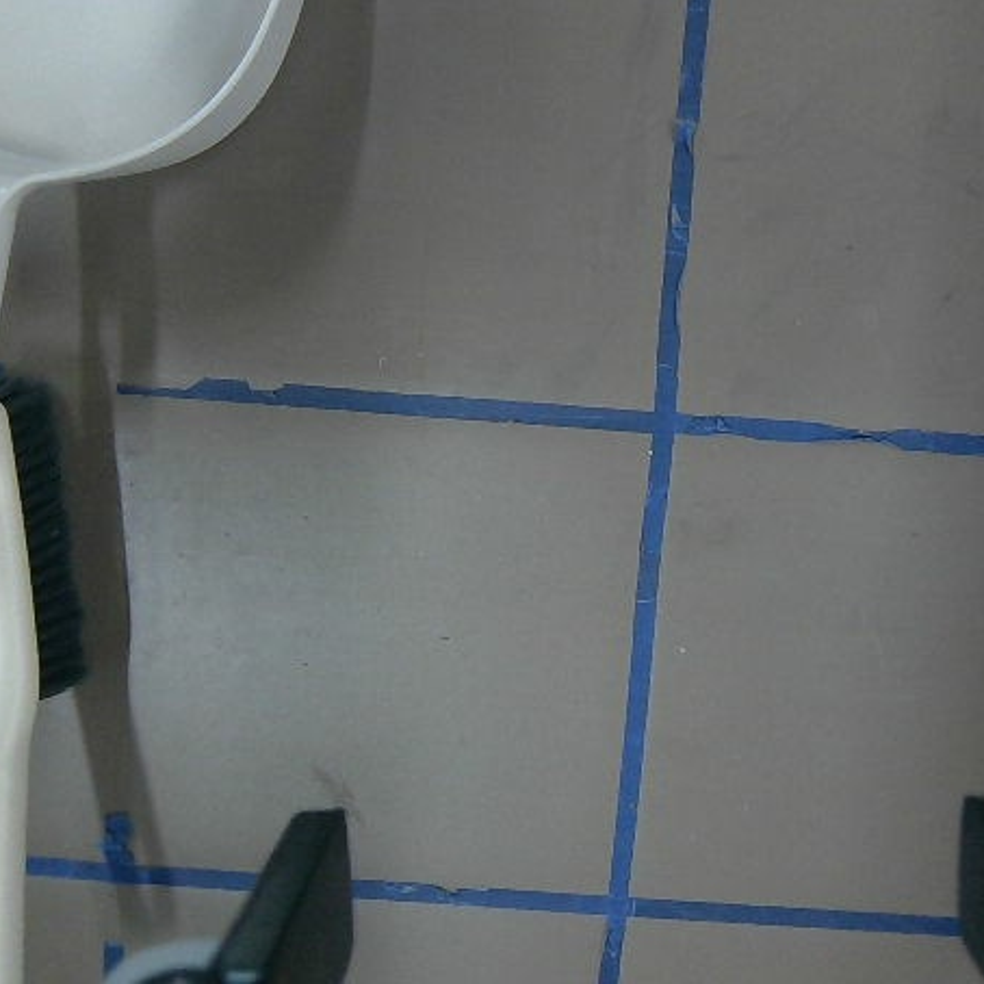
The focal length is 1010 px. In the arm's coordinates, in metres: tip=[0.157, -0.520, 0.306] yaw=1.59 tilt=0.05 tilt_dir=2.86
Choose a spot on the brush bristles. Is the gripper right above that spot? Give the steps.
Brush bristles: pixel (46, 532)
Spot straight below the gripper: (591, 543)
Gap right in the image ≈ -0.246 m
Gap up in the image ≈ 0.015 m
Image right, in the arm's axes = (cos(yaw), sin(yaw)) = (cos(1.59), sin(1.59)) = (-0.019, 1.000)
Image up, in the arm's axes = (-sin(yaw), cos(yaw)) = (-1.000, -0.019)
Move = gap right × image right + gap up × image up = -0.246 × (-0.019, 1.000) + 0.015 × (-1.000, -0.019) = (-0.010, -0.246) m
Target = tip + move = (0.157, -0.520) + (-0.010, -0.246) = (0.147, -0.766) m
Distance to move = √((-0.010)² + (-0.246)²) = 0.246 m
Lined up (within 0.02 m)? 0.246 ≥ 0.02, so no
